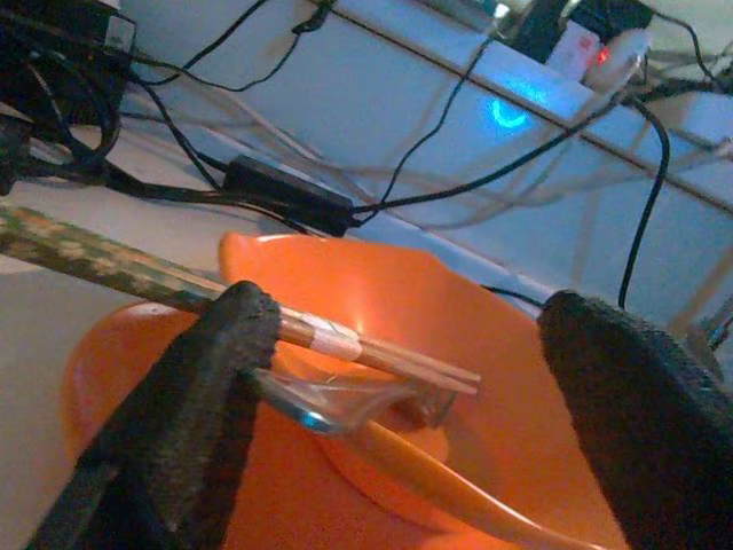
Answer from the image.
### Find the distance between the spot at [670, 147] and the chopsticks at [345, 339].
About 17.6 in apart.

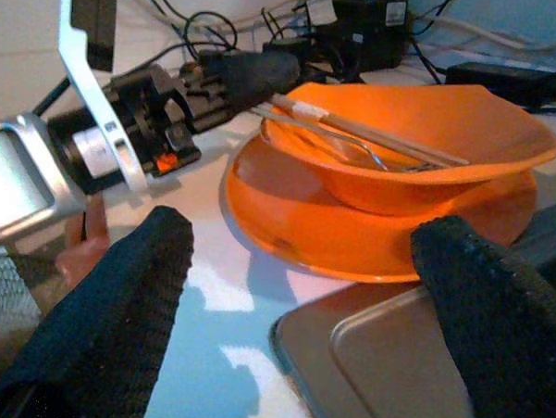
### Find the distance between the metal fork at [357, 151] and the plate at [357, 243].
About 3.6 in apart.

